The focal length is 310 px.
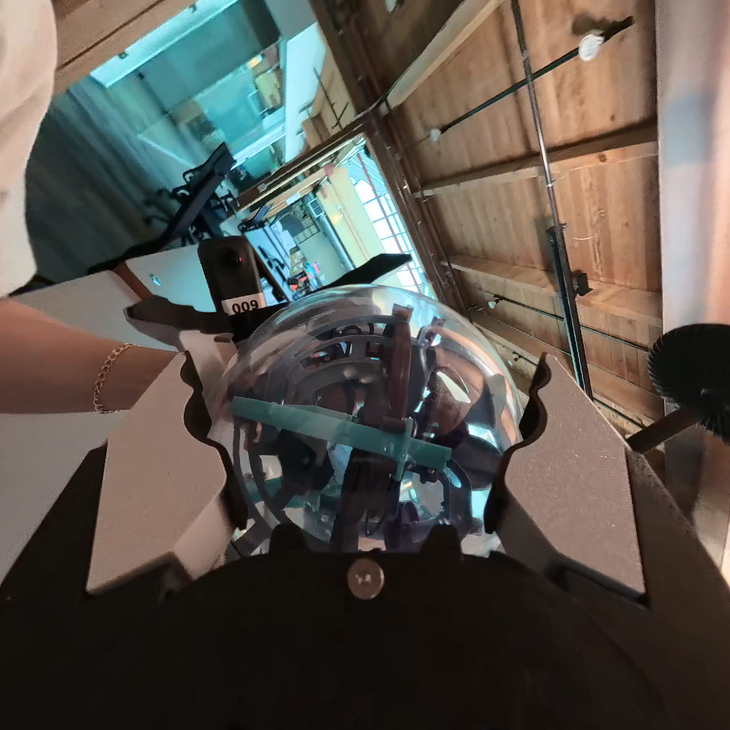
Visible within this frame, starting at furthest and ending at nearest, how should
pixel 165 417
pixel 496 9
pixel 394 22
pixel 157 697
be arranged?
pixel 394 22, pixel 496 9, pixel 165 417, pixel 157 697

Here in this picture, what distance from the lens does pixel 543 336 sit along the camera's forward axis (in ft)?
14.72

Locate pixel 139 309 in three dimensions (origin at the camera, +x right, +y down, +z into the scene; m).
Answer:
(-0.098, -0.024, 0.132)

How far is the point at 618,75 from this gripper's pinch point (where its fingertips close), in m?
3.09

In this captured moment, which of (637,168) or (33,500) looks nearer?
(33,500)

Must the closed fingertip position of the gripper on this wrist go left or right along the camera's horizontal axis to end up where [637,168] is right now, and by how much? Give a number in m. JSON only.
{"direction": "right", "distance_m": 1.939}

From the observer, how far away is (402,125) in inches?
184.60

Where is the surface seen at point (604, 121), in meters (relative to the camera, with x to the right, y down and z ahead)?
(1.729, -1.760, 2.210)

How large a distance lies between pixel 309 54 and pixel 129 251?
17.301ft

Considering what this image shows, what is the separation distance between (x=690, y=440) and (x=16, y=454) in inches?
133.45

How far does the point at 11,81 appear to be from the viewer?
168 mm

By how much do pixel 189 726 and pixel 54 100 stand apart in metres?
4.27

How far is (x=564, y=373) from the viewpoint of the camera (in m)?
0.10

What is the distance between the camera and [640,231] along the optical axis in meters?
2.40

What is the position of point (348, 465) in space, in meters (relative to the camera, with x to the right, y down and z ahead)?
(-0.006, 0.038, 0.117)

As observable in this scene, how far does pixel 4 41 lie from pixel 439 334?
272 mm

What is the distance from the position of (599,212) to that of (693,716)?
11.521ft

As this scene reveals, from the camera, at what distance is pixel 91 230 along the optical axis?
208.5cm

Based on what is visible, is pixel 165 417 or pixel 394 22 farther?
pixel 394 22

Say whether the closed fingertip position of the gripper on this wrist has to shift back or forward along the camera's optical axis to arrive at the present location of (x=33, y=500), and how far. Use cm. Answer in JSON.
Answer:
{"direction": "forward", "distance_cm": 18.4}

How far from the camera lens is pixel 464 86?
3.21m

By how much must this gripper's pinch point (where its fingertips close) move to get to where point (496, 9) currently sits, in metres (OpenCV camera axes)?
(1.057, -2.845, 2.312)

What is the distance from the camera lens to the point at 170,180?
4502mm

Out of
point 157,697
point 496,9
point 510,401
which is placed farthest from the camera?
point 496,9

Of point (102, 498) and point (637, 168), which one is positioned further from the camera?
point (637, 168)

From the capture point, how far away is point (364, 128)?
465.6 cm

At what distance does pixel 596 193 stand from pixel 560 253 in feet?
1.70
